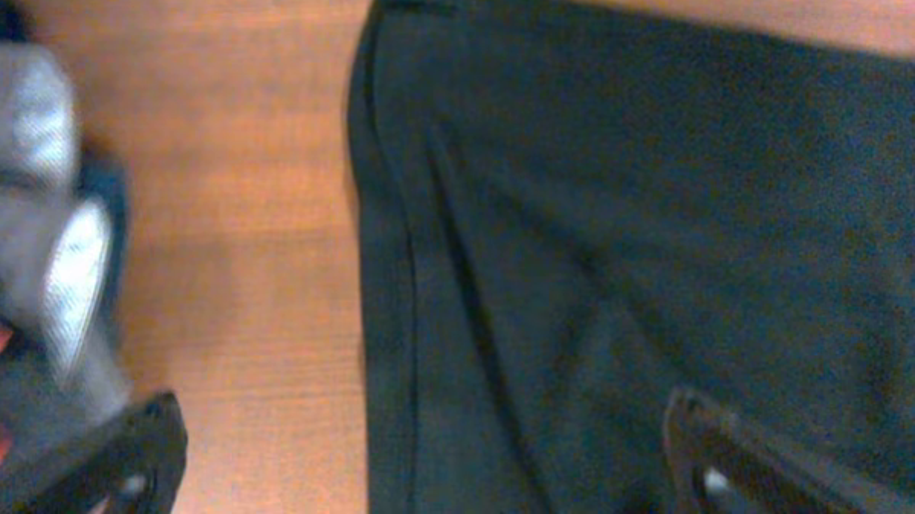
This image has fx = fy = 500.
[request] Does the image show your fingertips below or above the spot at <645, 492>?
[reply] above
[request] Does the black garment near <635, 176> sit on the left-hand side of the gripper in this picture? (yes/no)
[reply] no
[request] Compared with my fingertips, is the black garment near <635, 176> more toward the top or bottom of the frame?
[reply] top
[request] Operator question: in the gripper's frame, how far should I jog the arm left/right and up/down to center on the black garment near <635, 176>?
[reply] right by 0.127 metres, then down by 0.026 metres
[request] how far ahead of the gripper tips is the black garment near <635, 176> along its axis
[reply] 0.220 metres
